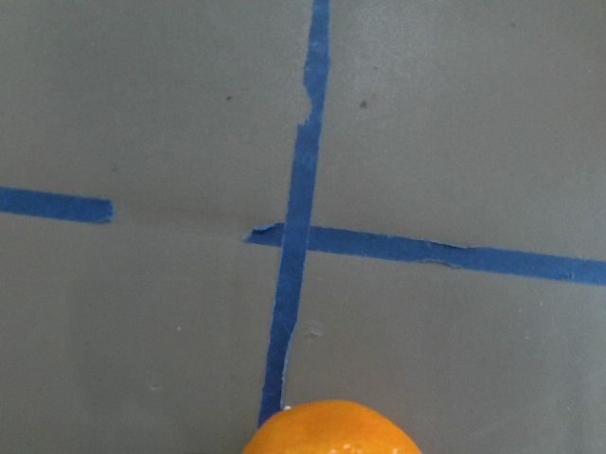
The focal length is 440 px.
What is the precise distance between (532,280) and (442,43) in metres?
0.10

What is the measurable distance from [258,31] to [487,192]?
4.53 inches

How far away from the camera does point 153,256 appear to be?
17.2cm

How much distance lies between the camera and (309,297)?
0.17m

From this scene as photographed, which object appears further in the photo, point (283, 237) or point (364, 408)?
point (283, 237)

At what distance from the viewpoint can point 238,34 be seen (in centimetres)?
18.0

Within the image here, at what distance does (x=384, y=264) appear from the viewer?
0.576 feet

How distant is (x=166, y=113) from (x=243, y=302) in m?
0.08

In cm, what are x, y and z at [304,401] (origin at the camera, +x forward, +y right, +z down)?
(17.0, 0.0, 6.8)

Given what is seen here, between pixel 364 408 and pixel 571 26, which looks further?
pixel 571 26

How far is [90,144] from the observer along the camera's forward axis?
6.85 inches

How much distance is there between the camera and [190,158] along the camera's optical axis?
175 mm

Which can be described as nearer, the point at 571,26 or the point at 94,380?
the point at 94,380

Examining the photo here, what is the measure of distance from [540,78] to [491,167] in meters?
0.04

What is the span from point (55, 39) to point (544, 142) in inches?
8.10

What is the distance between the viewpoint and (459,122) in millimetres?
182

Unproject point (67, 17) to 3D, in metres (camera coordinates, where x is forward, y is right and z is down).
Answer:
(0.178, -0.096, -0.085)

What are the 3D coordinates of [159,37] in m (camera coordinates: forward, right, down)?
(0.179, -0.059, -0.077)

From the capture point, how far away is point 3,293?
168mm

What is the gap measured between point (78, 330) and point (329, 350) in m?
0.10

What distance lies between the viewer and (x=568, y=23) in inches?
7.40
